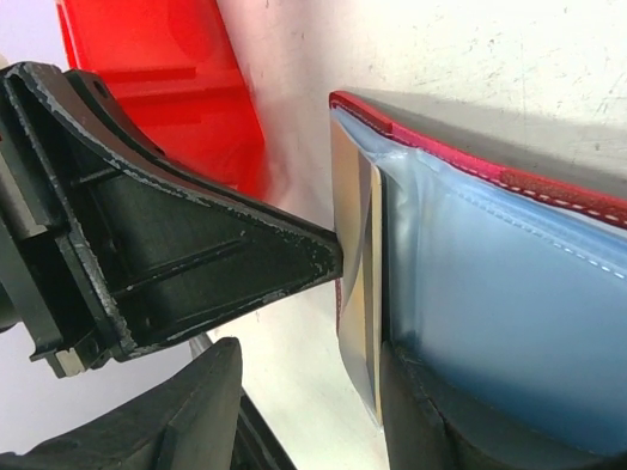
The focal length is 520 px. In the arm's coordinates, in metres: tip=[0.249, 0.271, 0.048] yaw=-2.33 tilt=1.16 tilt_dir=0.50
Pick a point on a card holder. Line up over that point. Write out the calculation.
Card holder: pixel (592, 331)
Where the gripper would land: (426, 314)
Gap right in the picture ≈ 0.065 m
Gap up in the picture ≈ 0.048 m, ignoring height (the point only appears below the landing spot because of the viewpoint)
Picture right, in the arm's axes = (cos(yaw), sin(yaw)) = (cos(-2.33), sin(-2.33)) = (-0.688, -0.725)
Picture up, in the arm's axes = (-sin(yaw), cos(yaw)) = (0.725, -0.688)
Move = gap right · picture right + gap up · picture up = 0.065 · (-0.688, -0.725) + 0.048 · (0.725, -0.688) = (-0.010, -0.080) m
New position = tip + move = (0.249, 0.271) + (-0.010, -0.080) = (0.239, 0.191) m
Length of the move = √((-0.010)² + (-0.080)²) = 0.081 m
Already lined up (within 0.02 m)? 0.081 ≥ 0.02, so no
